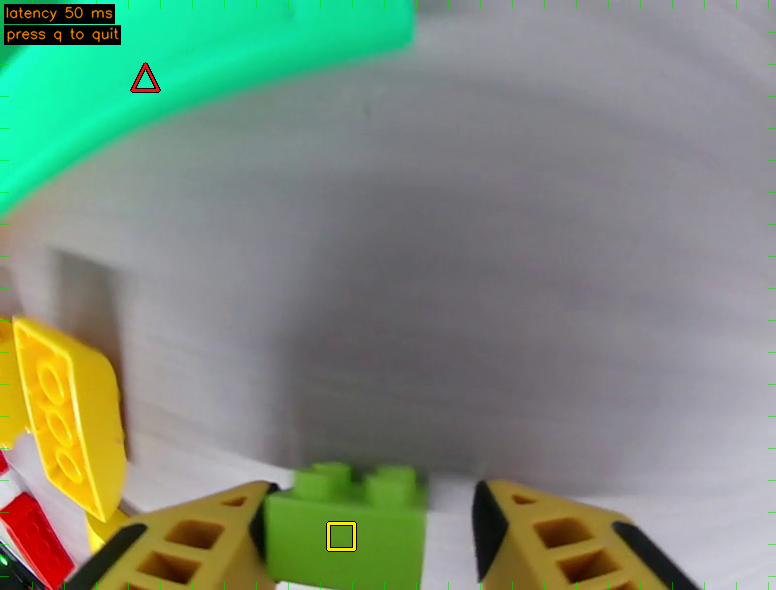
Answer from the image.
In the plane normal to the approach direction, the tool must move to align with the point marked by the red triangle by 38mm left and 93mm up.
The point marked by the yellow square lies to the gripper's left.
